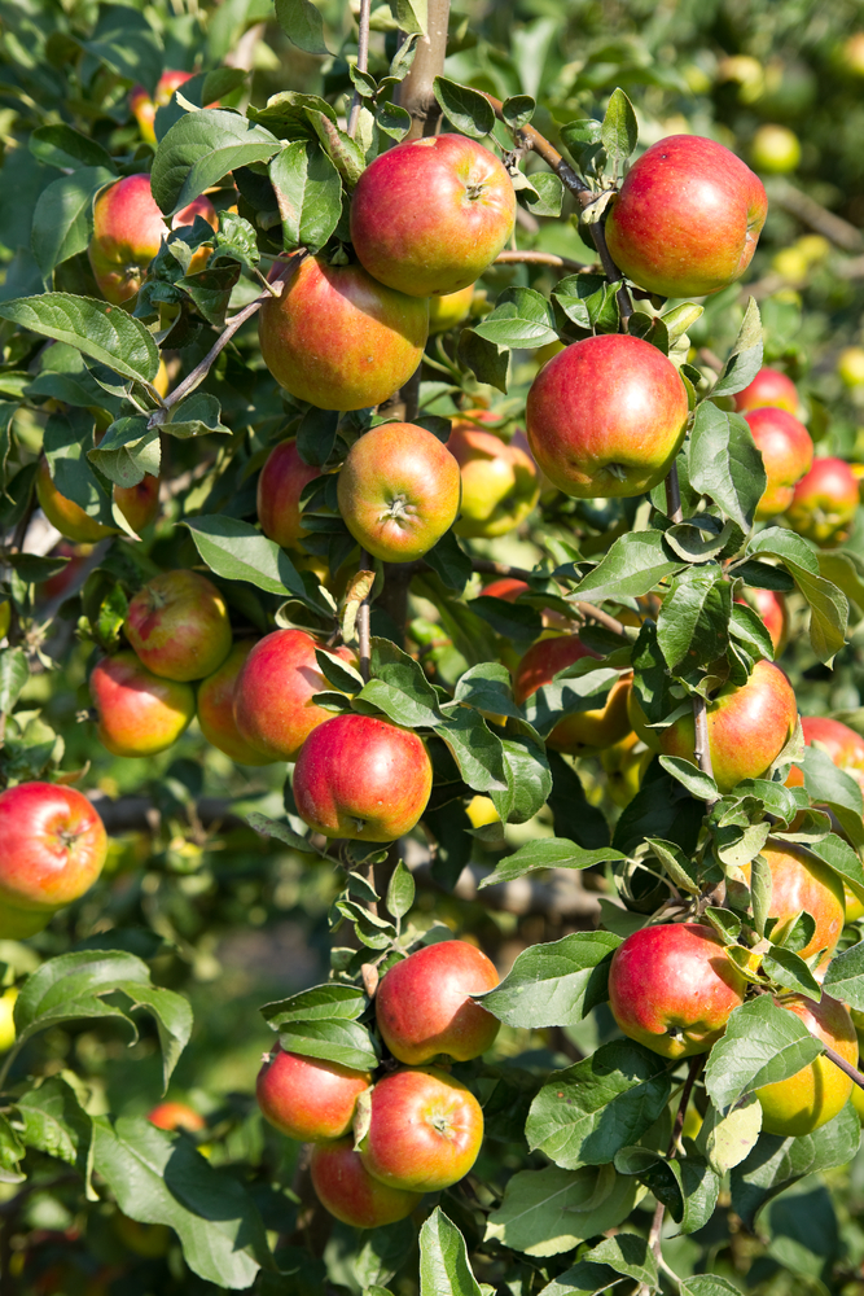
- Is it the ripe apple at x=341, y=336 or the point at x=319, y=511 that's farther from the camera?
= point at x=319, y=511
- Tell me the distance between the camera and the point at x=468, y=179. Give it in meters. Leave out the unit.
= 0.65
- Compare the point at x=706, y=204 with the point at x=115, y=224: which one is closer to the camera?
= point at x=706, y=204
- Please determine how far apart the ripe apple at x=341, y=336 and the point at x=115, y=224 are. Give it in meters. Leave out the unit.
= 0.20
